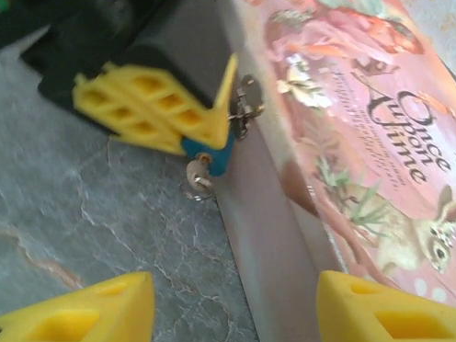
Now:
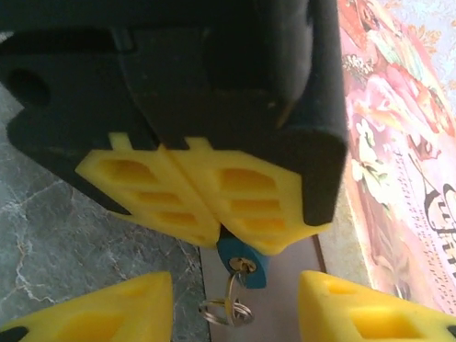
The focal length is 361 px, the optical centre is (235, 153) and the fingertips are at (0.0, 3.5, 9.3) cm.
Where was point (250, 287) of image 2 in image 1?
[214, 174]
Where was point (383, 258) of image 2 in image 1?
[308, 139]
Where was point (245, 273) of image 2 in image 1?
[207, 164]
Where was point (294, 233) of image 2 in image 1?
[213, 121]
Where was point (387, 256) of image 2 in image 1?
[312, 138]
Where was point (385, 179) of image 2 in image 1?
[318, 91]
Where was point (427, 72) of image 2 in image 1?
[387, 6]
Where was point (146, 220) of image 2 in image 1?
[132, 137]
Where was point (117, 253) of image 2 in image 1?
[146, 194]
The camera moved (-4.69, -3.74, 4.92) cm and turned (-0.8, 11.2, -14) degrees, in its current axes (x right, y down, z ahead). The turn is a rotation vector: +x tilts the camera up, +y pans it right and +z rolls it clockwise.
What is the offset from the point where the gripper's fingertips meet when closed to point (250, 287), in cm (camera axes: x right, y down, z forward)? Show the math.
Match in image 1: (214, 174)
Lens distortion: small
With the camera's turn undone = (214, 174) rotated by (0.8, -11.2, 14) degrees = (138, 155)
Parallax in y = 155 - 287 = -132 px
Pixels from centre = 155 - 153 = 2 px
Depth = (focal length × move down - pixels from centre × move ahead) / parallax = (361 × (-3.74) - 2 × 4.92) / (-132) = (-1350.14 - 9.84) / (-132) = -1359.98 / (-132) = 10.3 cm
Right of the camera = (x - centre x) × depth / focal length = (250 - 235) × 10.3 / 361 = 0.4 cm
Down from the camera = (y - centre y) × depth / focal length = (287 - 153) × 10.3 / 361 = 3.8 cm
From the fingertips = (right, down, depth) - fingertips = (0.4, 3.8, 10.3) - (0.0, 3.5, 9.3) = (0.4, 0.3, 1.0) cm
Between the fingers? maybe
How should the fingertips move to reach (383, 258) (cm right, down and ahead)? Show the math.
Match in image 1: (308, 139)
Lens distortion: small
With the camera's turn undone = (308, 139) rotated by (0.8, -11.2, 14) degrees = (239, 144)
Parallax in x = 239 - 383 = -144 px
Pixels from centre = 239 - 235 = 4 px
Depth = (focal length × move right - pixels from centre × move ahead) / parallax = (361 × (-4.69) - 4 × 4.92) / (-144) = (-1693.09 - 19.68) / (-144) = -1712.77 / (-144) = 11.9 cm
Right of the camera = (x - centre x) × depth / focal length = (383 - 235) × 11.9 / 361 = 4.9 cm
Down from the camera = (y - centre y) × depth / focal length = (258 - 153) × 11.9 / 361 = 3.5 cm
From the fingertips = (right, down, depth) - fingertips = (4.9, 3.5, 11.9) - (0.0, 3.5, 9.3) = (4.9, 0.0, 2.6) cm
Between the fingers? no
